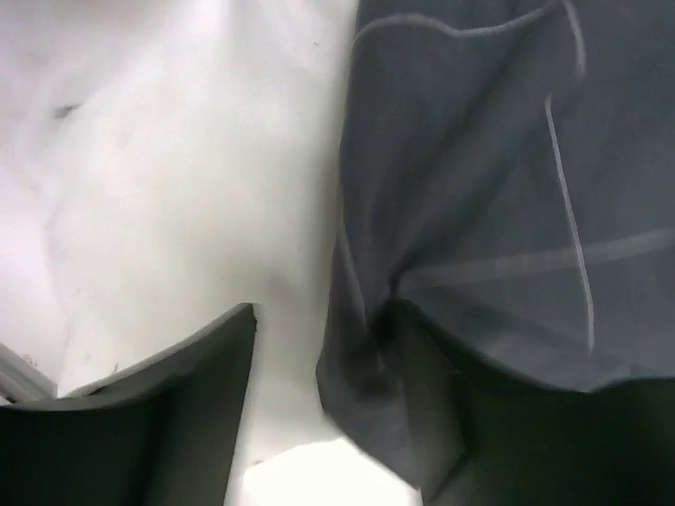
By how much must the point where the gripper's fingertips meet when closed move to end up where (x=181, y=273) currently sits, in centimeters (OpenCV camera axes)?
(-11.9, -0.5, 18.0)

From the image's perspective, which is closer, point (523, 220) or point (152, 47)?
point (523, 220)

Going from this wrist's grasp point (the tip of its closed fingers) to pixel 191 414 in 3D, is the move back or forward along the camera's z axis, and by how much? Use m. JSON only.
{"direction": "back", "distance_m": 0.063}

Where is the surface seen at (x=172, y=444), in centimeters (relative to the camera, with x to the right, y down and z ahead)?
(-3.1, 3.5, 7.7)

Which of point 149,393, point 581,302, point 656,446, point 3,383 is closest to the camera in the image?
point 656,446

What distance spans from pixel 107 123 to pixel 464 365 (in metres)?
0.35

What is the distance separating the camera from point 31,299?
0.33 meters

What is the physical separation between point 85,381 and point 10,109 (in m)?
0.23

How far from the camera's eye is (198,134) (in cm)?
33.3

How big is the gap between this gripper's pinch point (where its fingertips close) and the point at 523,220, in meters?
0.14

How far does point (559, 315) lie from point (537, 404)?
211 millimetres

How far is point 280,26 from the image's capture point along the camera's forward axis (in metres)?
0.33

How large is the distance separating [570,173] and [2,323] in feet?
1.37

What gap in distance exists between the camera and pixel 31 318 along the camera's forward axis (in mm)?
328

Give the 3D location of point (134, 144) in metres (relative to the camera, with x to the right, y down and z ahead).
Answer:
(-0.164, -0.089, 0.332)

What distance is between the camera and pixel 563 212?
0.751 feet

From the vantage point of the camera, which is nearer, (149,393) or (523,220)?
(149,393)

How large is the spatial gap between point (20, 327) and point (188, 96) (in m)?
0.23

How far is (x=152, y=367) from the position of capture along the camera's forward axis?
91 mm

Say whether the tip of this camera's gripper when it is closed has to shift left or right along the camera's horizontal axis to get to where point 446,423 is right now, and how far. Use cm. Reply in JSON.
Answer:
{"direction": "right", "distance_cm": 2.6}

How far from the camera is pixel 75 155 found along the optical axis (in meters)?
0.33

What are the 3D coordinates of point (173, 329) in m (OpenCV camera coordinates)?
(-0.131, 0.058, 0.328)

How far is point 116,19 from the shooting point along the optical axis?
333 millimetres

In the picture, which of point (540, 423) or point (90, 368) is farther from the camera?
point (90, 368)

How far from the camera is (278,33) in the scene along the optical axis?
328 mm

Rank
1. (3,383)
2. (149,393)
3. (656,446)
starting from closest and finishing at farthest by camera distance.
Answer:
(656,446) < (149,393) < (3,383)

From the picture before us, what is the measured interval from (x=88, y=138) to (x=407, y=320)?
32.4cm
